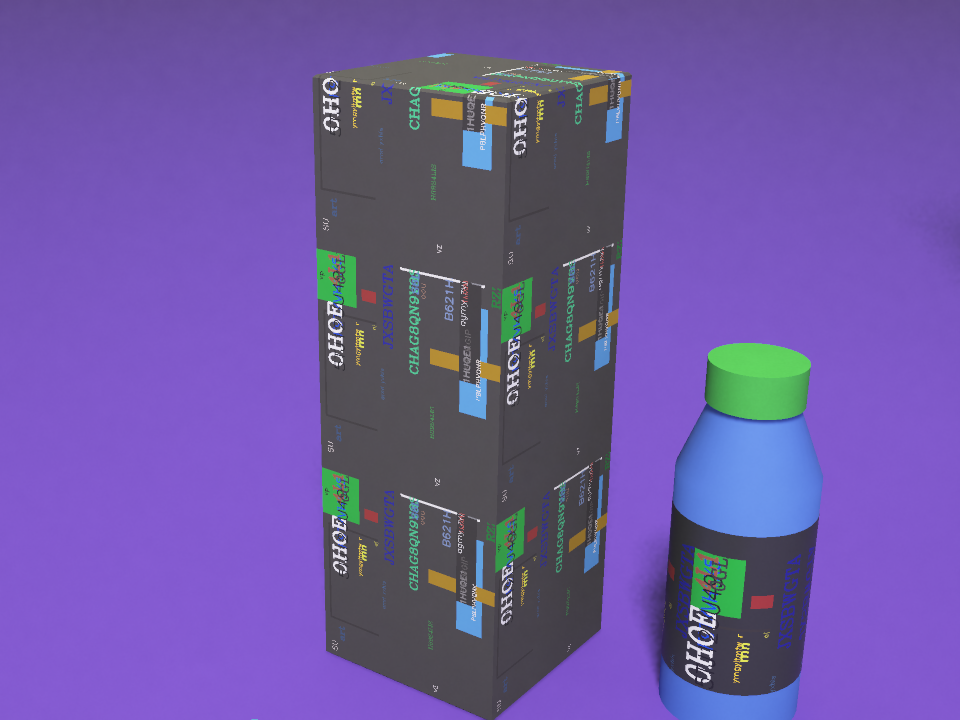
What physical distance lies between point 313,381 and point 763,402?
35.2cm

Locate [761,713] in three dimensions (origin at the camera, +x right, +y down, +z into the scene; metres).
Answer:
(0.087, 0.109, 0.417)

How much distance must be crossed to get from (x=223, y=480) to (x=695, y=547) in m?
0.251

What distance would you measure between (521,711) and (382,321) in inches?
5.22

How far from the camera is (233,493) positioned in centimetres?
57.3

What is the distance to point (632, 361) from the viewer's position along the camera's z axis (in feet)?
2.413

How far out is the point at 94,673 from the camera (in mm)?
445

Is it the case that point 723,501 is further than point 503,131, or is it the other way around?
point 723,501

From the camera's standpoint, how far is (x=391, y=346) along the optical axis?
1.325 ft

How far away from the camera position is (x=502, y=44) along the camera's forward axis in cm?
202.2

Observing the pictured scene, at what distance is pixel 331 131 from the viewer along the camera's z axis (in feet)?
1.294

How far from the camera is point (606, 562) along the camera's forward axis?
20.57 inches

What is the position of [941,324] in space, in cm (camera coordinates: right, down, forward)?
(27.4, -2.1, 80.6)

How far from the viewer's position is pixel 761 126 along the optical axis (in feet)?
4.645

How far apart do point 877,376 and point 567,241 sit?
0.374 m

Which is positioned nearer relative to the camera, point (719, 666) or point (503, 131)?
point (503, 131)

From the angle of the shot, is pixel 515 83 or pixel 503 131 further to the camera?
pixel 515 83

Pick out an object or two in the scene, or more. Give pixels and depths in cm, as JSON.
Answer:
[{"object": "box", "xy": [467, 364], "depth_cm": 38.9}]
